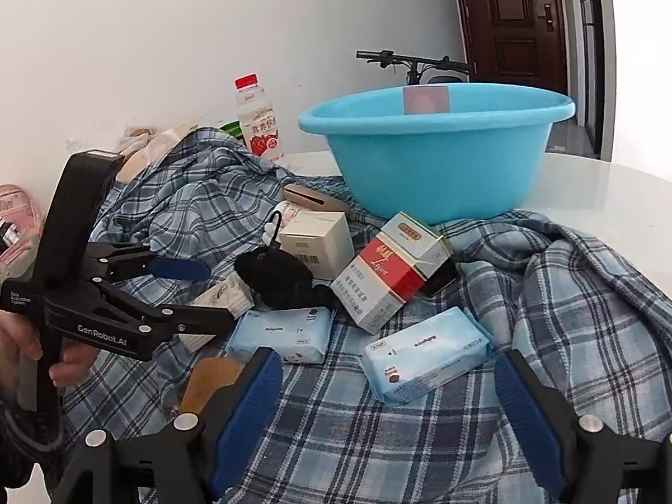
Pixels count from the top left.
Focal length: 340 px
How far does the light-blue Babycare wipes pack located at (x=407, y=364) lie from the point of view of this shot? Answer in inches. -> Somewhere near 8.0 inches.
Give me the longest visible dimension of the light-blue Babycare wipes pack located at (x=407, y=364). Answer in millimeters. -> Roughly 82 millimeters.
